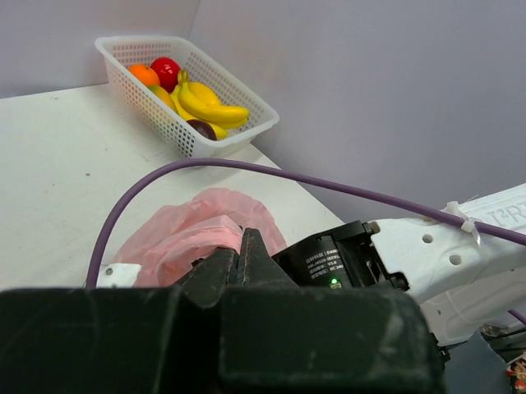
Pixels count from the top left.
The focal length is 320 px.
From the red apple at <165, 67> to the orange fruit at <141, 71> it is 3 inches.
